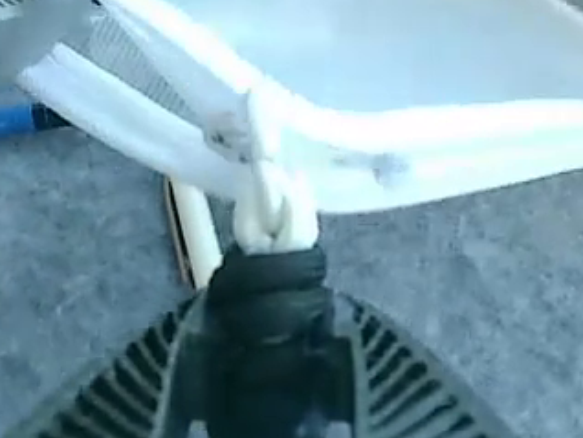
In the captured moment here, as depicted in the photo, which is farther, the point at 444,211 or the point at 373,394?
the point at 444,211

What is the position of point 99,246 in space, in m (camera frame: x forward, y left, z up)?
(0.273, 0.062, -0.009)

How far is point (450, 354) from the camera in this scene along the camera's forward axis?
0.264 meters

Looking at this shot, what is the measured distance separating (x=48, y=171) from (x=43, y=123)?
0.020 meters

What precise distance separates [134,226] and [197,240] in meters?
0.024

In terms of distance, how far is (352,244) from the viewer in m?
0.281

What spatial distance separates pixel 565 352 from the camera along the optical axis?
0.877 feet

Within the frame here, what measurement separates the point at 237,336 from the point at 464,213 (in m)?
0.188

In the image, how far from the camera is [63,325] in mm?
259

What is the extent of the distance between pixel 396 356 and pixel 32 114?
0.724ft

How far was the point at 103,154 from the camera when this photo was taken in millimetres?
291

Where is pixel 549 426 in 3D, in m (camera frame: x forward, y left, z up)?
(0.255, -0.078, -0.063)

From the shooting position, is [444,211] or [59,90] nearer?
[59,90]

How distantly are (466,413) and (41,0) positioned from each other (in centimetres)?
15.0

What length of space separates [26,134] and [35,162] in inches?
0.49

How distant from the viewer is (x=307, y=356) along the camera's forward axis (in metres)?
0.118

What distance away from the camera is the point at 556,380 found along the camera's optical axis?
26.3cm

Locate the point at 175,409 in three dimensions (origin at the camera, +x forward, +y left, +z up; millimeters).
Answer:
(106, 14, -24)

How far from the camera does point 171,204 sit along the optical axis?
282 millimetres

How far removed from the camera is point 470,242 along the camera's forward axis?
0.285 m

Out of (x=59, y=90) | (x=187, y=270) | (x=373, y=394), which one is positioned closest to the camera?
(x=373, y=394)

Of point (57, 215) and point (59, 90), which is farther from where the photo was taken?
point (57, 215)

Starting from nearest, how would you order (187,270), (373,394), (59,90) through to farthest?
1. (373,394)
2. (59,90)
3. (187,270)
